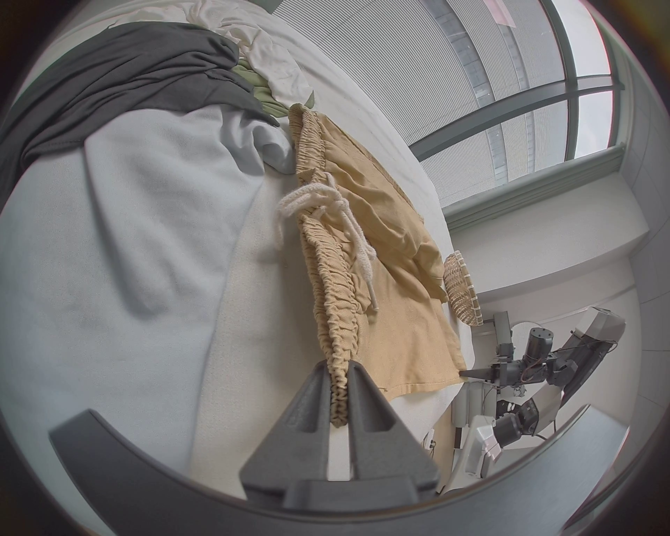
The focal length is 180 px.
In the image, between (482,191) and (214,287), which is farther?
(482,191)

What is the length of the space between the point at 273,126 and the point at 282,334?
7.89 inches

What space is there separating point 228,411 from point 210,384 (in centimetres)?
2.2

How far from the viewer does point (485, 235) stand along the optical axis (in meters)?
1.57

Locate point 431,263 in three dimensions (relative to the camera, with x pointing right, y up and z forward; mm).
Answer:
(164, 7, 284)

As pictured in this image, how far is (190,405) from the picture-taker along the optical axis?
0.07m

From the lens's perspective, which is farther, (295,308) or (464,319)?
(464,319)

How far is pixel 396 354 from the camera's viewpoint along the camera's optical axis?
20.2 centimetres

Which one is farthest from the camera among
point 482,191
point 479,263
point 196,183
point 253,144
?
point 479,263

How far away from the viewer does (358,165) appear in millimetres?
236

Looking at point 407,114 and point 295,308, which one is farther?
point 407,114

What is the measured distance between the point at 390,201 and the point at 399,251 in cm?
6.4

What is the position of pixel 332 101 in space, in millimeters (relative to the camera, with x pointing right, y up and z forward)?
(-4, 390, 329)

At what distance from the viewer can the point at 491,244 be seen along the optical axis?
1.53 meters

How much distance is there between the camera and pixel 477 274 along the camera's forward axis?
161.1 cm

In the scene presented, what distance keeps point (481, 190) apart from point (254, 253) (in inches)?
81.85

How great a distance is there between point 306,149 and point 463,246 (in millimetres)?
2158

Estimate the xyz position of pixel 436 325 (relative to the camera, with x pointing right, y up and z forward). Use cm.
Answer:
(19.5, -11.0, 30.9)

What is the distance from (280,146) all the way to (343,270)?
0.13 m

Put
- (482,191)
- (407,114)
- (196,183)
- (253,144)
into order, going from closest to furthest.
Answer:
(196,183), (253,144), (407,114), (482,191)

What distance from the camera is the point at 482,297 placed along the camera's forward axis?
1.71 meters

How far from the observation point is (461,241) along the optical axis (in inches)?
69.36

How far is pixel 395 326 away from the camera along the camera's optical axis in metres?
0.22
